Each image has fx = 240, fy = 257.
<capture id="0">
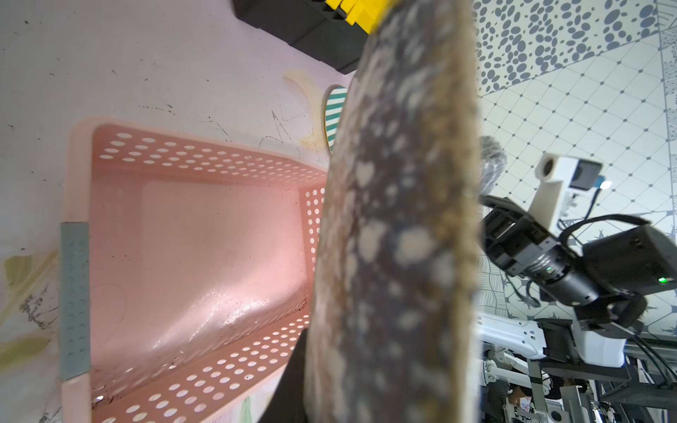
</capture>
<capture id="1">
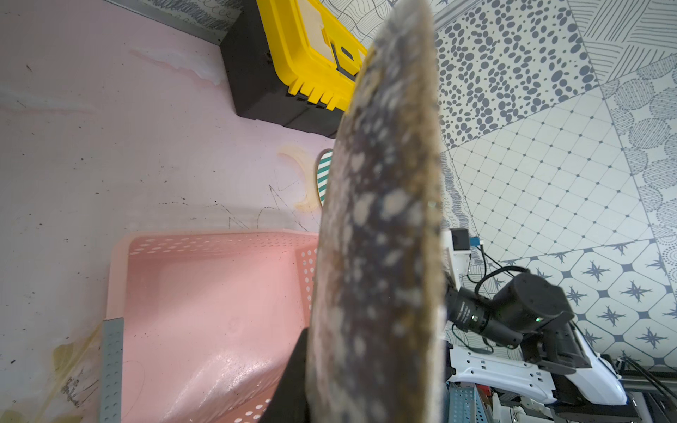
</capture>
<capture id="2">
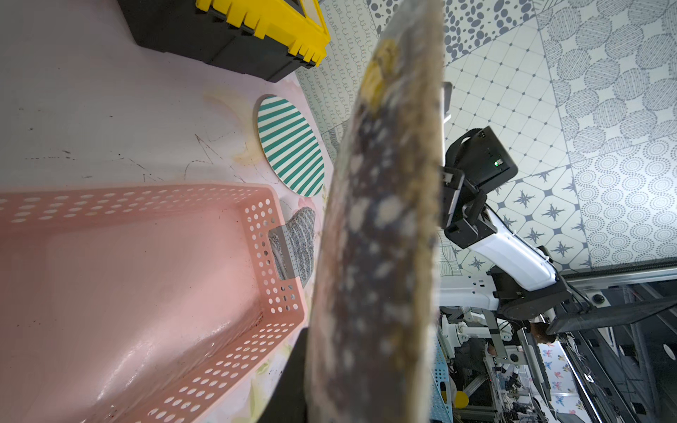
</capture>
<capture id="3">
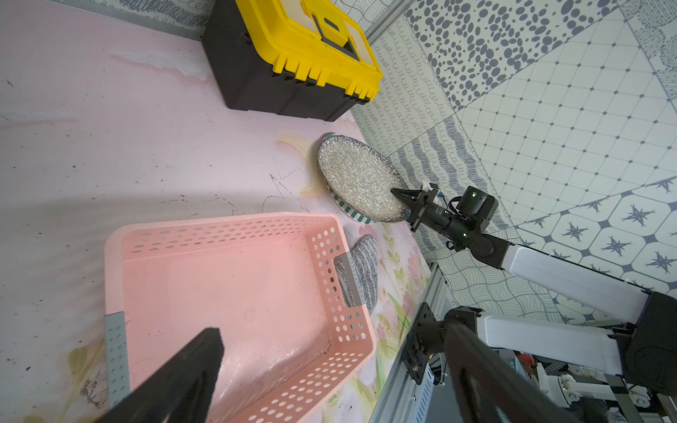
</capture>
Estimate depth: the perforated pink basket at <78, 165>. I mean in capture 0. 14 cm
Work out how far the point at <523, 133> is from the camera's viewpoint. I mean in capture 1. 64 cm
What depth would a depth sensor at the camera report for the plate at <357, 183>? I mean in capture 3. 62 cm
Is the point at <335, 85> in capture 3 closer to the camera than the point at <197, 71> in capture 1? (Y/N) N
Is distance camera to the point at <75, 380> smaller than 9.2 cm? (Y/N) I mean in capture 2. N
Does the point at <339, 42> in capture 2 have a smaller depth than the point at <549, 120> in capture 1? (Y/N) N
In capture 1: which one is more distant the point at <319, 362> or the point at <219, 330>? the point at <219, 330>
